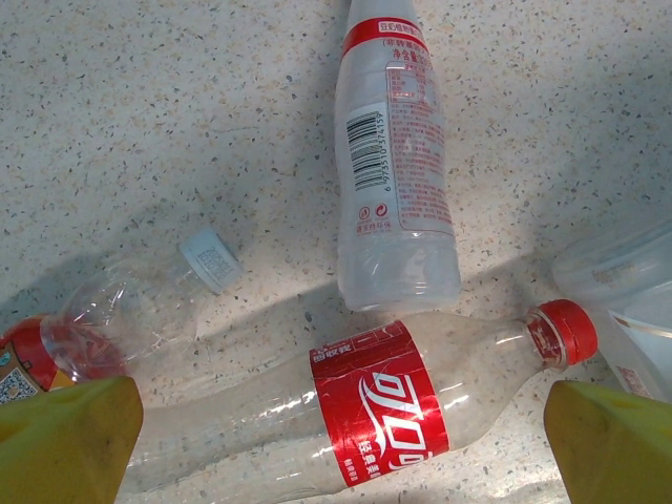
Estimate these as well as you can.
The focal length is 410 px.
the red-labelled bottle at (x=378, y=403) ahead of fingertips along the gripper's axis (cm) ... 5
the red-labelled bottle at (x=378, y=403) L/R of the jaws ... right
Image vertical correction to aim the jaws at the red-labelled bottle at (x=378, y=403) ... down
